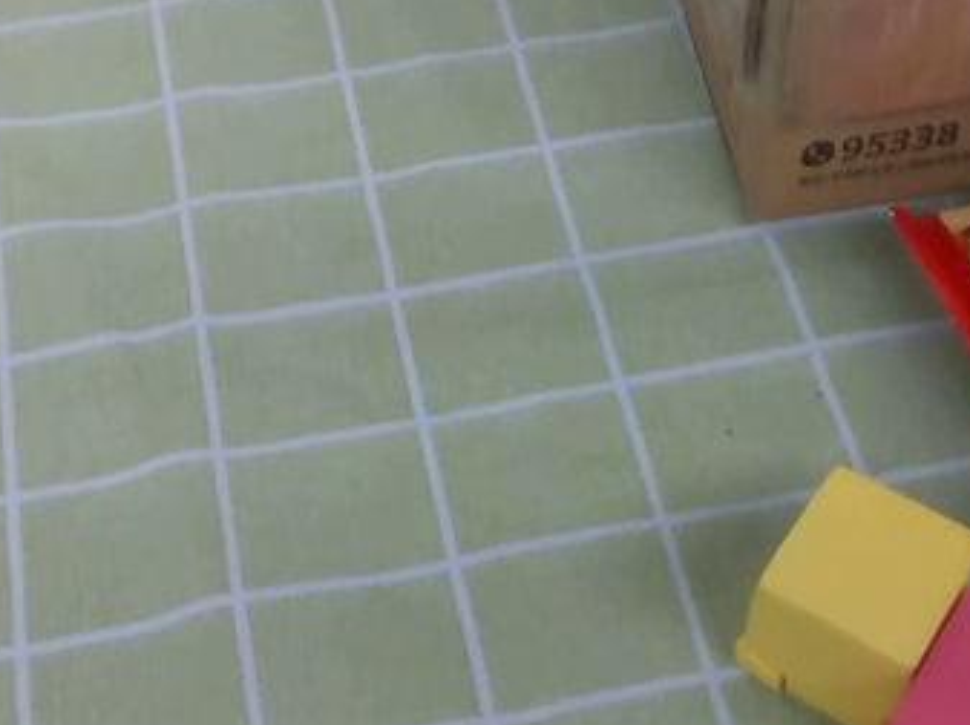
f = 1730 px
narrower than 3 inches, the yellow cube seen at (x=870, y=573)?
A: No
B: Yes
B
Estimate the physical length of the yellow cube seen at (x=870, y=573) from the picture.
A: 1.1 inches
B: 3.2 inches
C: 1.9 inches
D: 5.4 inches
C
